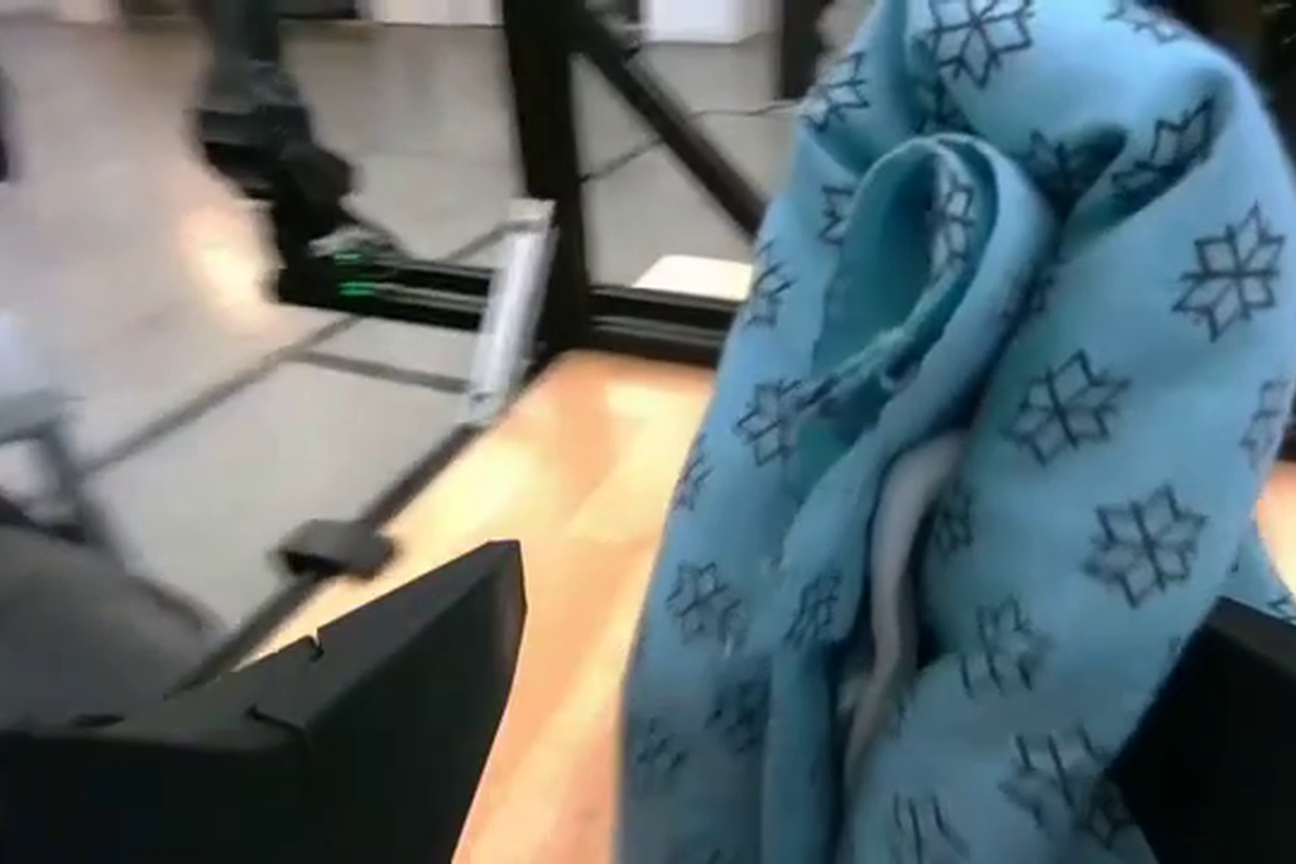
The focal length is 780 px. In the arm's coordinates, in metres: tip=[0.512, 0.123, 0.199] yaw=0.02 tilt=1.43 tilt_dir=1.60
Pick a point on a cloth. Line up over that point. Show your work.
Cloth: at (1014, 409)
Where the gripper would land: (779, 566)
Error right in the image ≈ 0.020 m
Error up in the image ≈ -0.022 m, ignoring height (the point only appears above the landing spot because of the viewpoint)
Image right, in the arm's axes = (cos(yaw), sin(yaw)) = (cos(0.02), sin(0.02)) = (1.000, 0.020)
Image up, in the arm's axes = (-sin(yaw), cos(yaw)) = (-0.020, 1.000)
Move = error right × image right + error up × image up = 0.020 × (1.000, 0.020) + (-0.022) × (-0.020, 1.000) = (0.020, -0.022) m
New position = tip + move = (0.512, 0.123) + (0.020, -0.022) = (0.532, 0.101) m
Length of the move = √(0.020² + (-0.022)²) = 0.030 m
Lined up before the move (within 0.02 m)? 0.030 ≥ 0.02, so no
